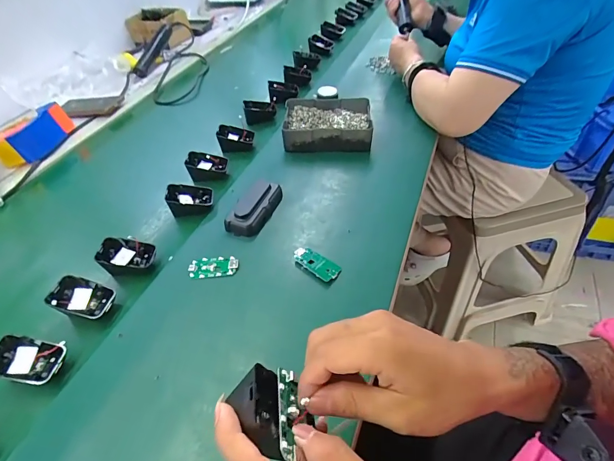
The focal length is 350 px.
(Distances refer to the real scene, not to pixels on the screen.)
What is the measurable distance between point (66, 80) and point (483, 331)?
1.409 metres

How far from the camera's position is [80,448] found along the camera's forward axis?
348 millimetres

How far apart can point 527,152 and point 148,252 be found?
2.427 feet

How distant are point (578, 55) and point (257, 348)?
2.269ft

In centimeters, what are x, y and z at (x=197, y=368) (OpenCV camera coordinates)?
(-11.8, 14.8, 38.0)

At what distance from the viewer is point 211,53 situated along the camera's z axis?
3.776ft

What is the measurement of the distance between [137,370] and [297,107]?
527mm

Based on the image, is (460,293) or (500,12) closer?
(500,12)

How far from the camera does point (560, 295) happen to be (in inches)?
46.79

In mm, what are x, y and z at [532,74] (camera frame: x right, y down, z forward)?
(372, -258, 583)

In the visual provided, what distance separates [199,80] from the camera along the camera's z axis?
92.3cm

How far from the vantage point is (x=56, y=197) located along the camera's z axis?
29.95 inches

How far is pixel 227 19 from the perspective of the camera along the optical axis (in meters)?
1.367

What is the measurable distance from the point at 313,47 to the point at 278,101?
12.18 inches

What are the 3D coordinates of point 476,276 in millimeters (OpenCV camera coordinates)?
(439, 120, 918)

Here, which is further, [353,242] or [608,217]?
[608,217]

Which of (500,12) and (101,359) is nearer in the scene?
(101,359)

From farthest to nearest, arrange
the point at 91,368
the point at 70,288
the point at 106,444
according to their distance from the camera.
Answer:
the point at 70,288, the point at 91,368, the point at 106,444

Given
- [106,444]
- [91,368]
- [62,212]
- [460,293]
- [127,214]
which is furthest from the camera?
[460,293]

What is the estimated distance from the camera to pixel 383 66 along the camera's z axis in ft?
2.873

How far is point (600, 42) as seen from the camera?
589 millimetres

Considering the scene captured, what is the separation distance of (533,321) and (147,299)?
1.127 metres

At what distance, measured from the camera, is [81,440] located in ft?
1.155
